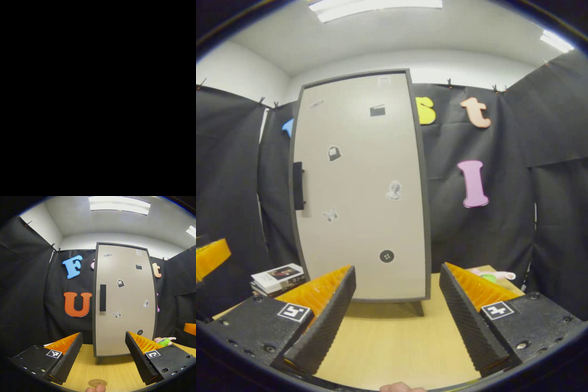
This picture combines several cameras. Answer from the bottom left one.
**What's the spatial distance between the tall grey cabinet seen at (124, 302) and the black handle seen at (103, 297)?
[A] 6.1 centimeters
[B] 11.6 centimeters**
B

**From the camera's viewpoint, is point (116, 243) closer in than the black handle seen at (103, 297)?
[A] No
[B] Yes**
A

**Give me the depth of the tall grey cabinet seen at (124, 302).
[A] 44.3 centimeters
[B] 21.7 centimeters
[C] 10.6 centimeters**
A

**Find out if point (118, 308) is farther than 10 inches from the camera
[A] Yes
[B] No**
A

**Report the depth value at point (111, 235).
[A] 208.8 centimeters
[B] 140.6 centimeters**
B

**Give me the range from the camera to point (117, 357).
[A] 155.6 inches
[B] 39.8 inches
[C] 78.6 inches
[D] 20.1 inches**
D

